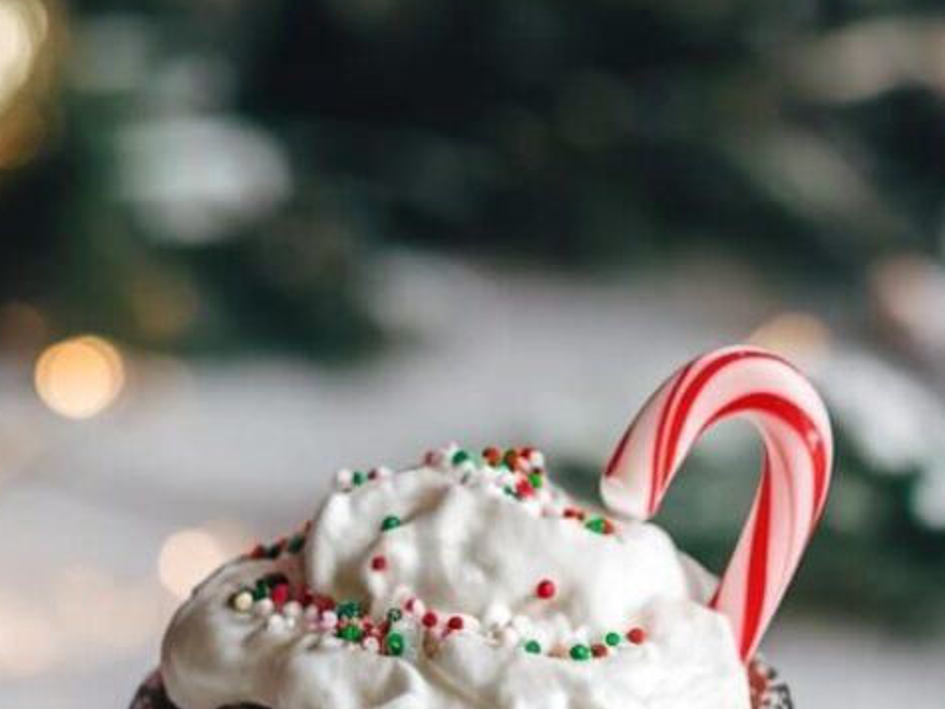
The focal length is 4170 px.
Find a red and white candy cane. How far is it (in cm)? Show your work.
Pixel: (780, 474)
Edge pixels: (709, 353), (756, 648)
Size in the image = √((756 − 709)² + (648 − 353)²) = 299 px
True size ≈ 3.8 cm
Distance = focal length × true size ÷ size in the image = 4170 × 3.8 ÷ 299 = 53.0 cm
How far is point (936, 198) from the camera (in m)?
1.017
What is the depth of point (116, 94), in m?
0.966
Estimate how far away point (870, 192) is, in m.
1.007
